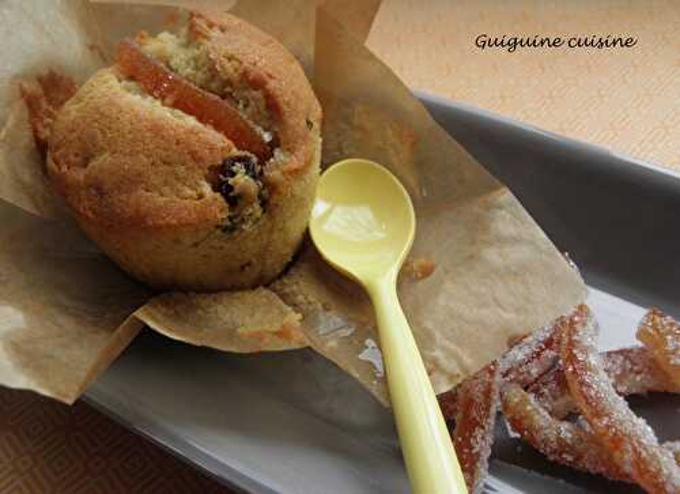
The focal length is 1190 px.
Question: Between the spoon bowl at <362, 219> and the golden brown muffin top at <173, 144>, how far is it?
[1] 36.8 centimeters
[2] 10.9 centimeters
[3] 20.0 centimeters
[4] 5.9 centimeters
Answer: [4]

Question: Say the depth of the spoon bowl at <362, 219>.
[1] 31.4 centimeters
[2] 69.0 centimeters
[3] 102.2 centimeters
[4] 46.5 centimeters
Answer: [1]

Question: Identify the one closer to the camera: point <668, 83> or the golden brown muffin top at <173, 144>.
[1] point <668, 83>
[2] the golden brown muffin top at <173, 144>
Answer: [2]

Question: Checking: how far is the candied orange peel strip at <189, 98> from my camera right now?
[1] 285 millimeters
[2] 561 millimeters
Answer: [1]

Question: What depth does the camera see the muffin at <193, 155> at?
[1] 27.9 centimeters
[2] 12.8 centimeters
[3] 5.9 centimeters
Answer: [1]

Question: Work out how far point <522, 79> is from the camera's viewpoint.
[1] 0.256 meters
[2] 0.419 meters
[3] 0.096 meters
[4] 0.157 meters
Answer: [2]

